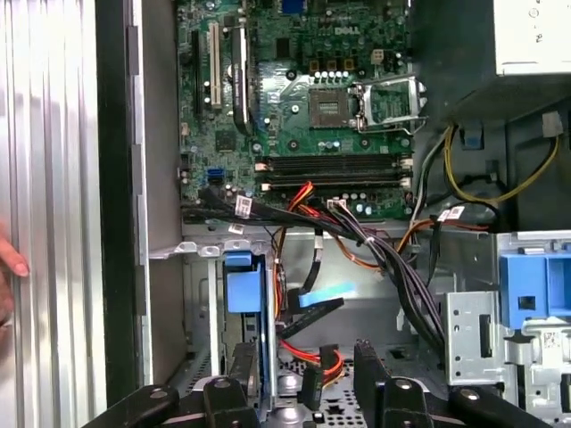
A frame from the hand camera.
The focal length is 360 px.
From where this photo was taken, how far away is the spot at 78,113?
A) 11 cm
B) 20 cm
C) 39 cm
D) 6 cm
C
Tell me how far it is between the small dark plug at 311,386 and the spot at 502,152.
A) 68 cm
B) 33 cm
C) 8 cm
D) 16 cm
B
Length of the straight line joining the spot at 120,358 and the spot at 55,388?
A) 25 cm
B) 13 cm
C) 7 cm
A
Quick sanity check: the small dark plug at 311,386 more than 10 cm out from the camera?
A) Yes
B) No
A
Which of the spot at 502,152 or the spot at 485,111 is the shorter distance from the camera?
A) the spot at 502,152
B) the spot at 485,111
B
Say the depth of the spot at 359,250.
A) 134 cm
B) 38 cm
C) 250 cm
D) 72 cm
B
